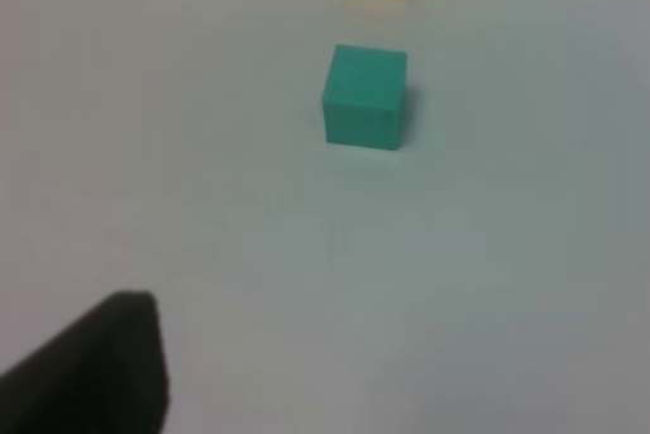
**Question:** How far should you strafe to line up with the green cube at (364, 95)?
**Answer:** 1.6cm to the left

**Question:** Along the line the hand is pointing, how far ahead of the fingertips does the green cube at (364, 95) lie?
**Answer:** 28.1cm

